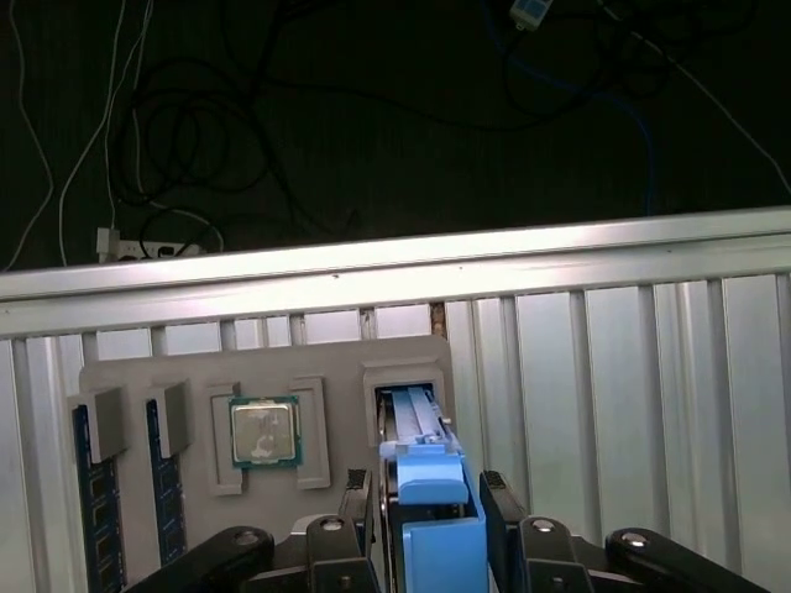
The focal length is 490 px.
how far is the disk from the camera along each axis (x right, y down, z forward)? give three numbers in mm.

(11, 60, 119)

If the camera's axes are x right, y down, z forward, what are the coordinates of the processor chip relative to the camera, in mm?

(-71, 69, 259)

